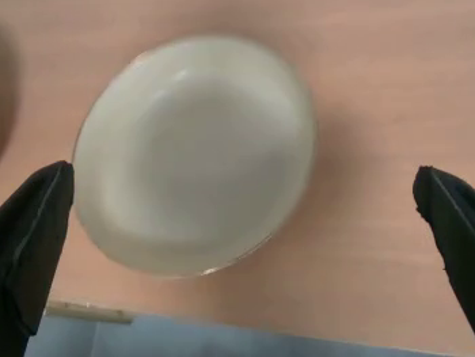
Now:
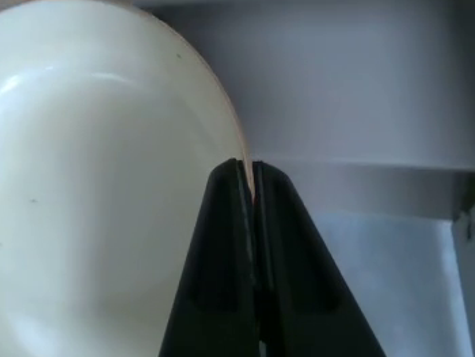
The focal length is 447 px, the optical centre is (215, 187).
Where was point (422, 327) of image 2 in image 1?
out of view
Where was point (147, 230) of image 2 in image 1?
out of view
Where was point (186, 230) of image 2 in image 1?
out of view
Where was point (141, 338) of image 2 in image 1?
out of view
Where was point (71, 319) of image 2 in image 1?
out of view
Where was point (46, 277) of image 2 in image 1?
out of view
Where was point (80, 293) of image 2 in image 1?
out of view
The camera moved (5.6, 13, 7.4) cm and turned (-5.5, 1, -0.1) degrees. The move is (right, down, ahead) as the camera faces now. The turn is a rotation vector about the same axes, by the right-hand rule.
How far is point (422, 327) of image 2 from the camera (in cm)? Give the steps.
Match in image 1: out of view, so can't triangulate
Estimated depth ≈ 77.2 cm
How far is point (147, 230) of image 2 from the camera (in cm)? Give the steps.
Match in image 1: out of view, so can't triangulate
Estimated depth ≈ 16.6 cm
